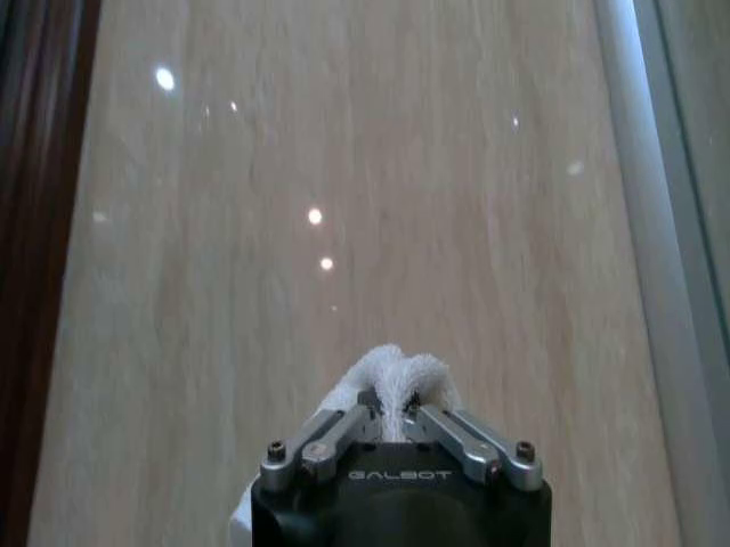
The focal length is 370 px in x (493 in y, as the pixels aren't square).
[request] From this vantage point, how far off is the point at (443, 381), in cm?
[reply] ~22.4 cm.
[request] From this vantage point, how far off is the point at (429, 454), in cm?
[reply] ~15.2 cm.
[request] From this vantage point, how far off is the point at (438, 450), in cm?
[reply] ~15.8 cm.
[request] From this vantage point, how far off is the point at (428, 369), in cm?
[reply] ~22.1 cm.
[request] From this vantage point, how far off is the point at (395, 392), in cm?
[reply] ~21.2 cm.
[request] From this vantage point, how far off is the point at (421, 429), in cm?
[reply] ~18.9 cm.
